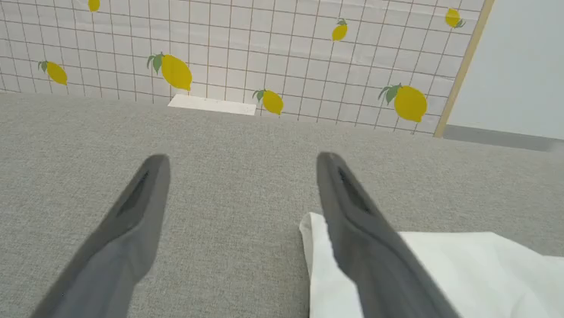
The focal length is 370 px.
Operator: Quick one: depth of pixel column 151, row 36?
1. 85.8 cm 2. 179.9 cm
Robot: 1.
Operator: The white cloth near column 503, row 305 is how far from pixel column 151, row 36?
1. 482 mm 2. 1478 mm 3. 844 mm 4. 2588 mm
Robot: 3.
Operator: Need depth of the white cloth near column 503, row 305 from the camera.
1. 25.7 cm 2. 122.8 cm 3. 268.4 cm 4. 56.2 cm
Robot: 1.
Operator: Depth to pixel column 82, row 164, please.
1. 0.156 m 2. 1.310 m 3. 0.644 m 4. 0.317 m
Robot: 4.
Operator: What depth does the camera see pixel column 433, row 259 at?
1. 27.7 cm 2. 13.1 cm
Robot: 1.
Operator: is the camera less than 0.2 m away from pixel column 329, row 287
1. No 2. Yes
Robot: 1.
